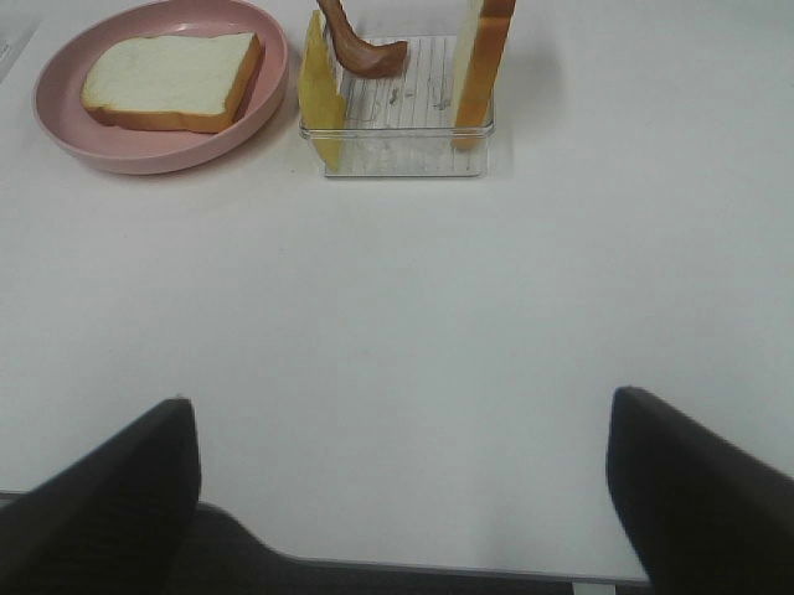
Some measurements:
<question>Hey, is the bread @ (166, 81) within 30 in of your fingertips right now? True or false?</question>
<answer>true</answer>
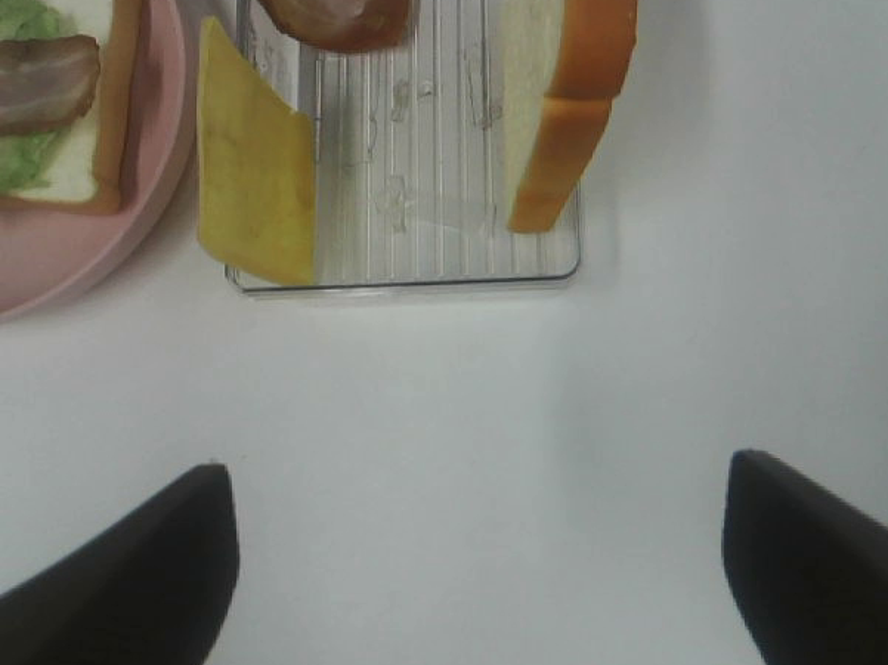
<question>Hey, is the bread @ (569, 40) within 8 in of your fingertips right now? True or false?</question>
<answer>true</answer>
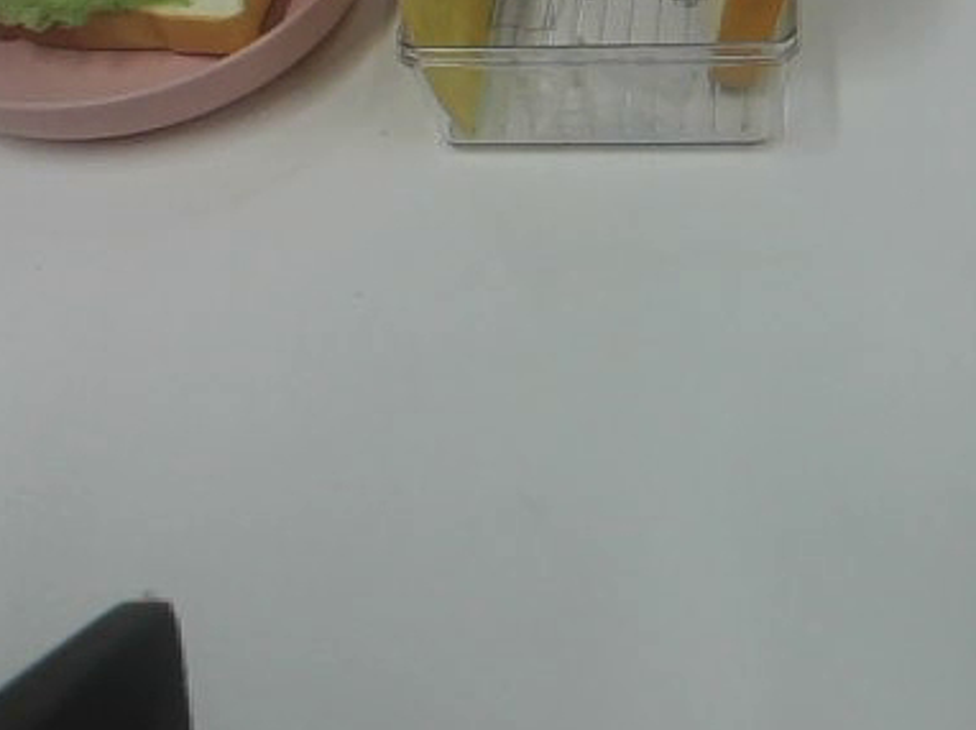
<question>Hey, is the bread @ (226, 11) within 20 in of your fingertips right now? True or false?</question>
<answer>true</answer>
